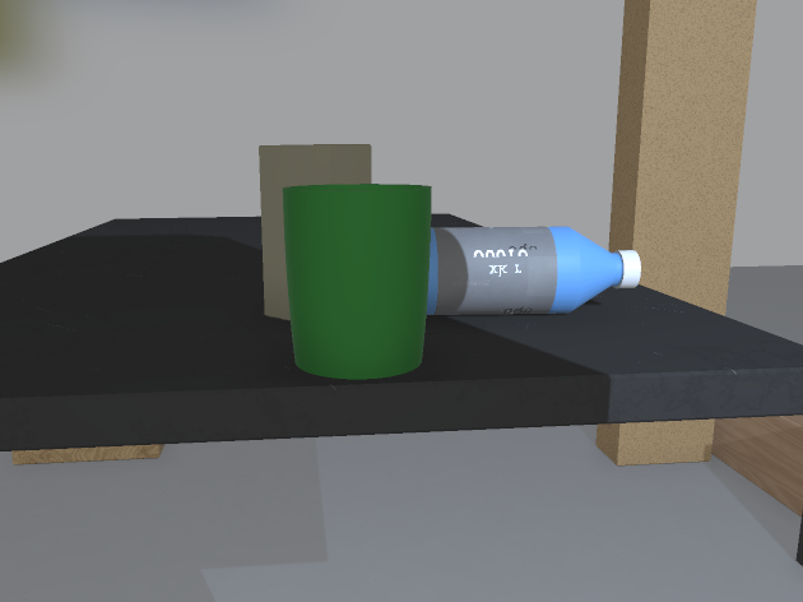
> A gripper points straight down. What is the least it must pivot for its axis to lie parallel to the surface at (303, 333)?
5 degrees
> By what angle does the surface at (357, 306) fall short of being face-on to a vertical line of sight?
87 degrees
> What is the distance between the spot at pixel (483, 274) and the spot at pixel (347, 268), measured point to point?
6.6 in
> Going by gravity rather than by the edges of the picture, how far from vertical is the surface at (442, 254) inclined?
31 degrees
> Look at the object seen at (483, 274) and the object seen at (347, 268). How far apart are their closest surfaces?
2.3 in
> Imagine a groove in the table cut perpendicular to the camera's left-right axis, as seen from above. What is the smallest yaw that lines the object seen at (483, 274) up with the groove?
85 degrees
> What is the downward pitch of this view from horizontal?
12 degrees
